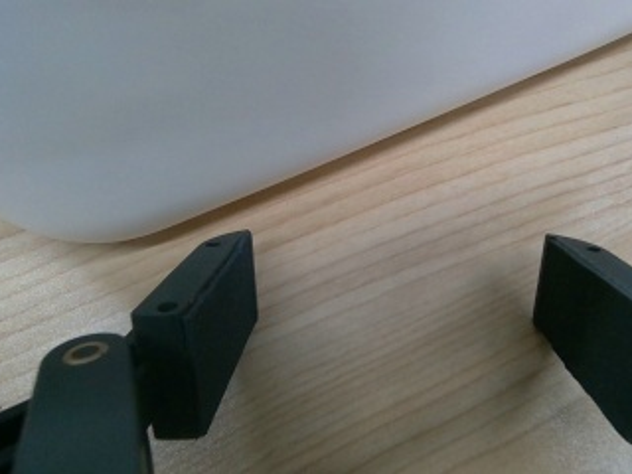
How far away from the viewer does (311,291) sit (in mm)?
111

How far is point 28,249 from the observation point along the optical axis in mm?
122

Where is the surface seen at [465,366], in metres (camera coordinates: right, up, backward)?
(0.036, -0.031, -0.099)

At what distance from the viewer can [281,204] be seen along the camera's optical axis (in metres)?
0.12

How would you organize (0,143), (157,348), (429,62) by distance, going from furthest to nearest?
(429,62) → (0,143) → (157,348)

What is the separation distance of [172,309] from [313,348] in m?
0.05

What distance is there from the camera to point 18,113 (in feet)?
0.27

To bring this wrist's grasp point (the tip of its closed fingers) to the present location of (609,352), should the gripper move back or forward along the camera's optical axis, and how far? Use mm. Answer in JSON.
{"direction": "back", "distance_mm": 45}

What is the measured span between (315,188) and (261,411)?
62 mm

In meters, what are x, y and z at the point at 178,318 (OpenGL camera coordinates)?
(-0.019, -0.012, -0.063)

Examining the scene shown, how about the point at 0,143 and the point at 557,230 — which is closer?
the point at 0,143

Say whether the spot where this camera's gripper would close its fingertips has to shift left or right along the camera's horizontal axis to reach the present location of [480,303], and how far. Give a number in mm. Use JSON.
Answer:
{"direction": "right", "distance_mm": 22}

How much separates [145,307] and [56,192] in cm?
4.7

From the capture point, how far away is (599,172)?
0.12 m

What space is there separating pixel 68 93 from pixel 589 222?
12.8 centimetres

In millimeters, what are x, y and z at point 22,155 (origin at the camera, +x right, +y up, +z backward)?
(-56, 16, -88)

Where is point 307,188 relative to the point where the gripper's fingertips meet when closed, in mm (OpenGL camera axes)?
(-23, 22, -15)

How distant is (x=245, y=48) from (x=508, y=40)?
75 millimetres

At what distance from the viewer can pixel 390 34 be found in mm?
96

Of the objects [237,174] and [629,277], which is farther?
[237,174]

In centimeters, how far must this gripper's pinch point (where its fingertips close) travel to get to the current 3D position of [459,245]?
2.0

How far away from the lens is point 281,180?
118 mm

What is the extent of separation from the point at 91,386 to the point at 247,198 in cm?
7.7

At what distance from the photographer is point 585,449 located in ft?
0.29

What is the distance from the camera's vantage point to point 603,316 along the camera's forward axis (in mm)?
68

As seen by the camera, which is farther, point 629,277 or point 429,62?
point 429,62

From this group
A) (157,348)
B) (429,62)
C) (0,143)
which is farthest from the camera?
(429,62)
